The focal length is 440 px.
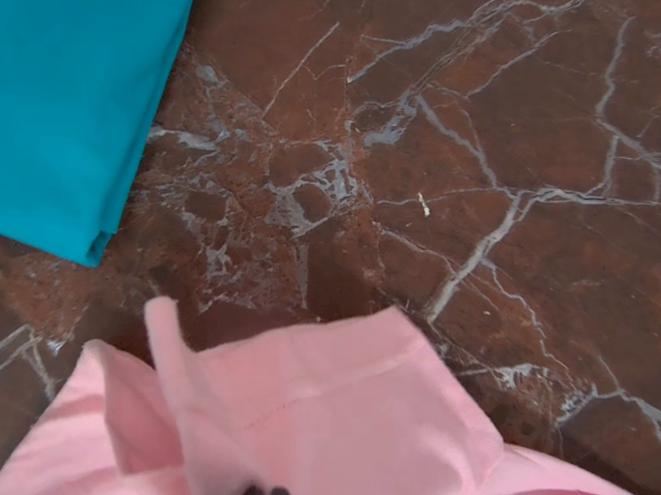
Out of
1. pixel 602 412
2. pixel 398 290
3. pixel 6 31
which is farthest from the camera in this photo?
pixel 602 412

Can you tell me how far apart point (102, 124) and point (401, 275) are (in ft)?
0.524

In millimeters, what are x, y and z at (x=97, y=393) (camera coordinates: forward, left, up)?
(193, 112, -66)

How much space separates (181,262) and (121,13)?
0.108 meters

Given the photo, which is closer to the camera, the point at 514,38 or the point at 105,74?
the point at 105,74

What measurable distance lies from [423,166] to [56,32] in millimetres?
184

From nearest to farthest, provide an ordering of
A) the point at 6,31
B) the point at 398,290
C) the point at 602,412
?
the point at 6,31 < the point at 398,290 < the point at 602,412

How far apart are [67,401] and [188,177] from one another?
118 millimetres

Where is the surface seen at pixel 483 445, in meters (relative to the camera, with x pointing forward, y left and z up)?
(0.214, -0.069, -0.087)

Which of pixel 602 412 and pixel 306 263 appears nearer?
pixel 306 263

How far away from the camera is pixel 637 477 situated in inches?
10.35

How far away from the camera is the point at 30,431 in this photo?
0.618 feet

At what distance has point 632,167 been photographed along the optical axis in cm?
26.7

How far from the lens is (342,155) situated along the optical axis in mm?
232

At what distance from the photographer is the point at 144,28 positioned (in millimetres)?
186

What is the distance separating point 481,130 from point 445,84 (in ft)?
0.098

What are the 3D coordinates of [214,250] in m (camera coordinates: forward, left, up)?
(0.216, 0.060, -0.002)

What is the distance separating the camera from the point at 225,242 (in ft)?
0.712

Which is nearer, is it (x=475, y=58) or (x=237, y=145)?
(x=237, y=145)

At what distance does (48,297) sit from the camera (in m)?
0.197

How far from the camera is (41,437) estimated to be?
188 mm

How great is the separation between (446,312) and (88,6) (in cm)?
21.9

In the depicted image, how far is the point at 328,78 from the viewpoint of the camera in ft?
0.758
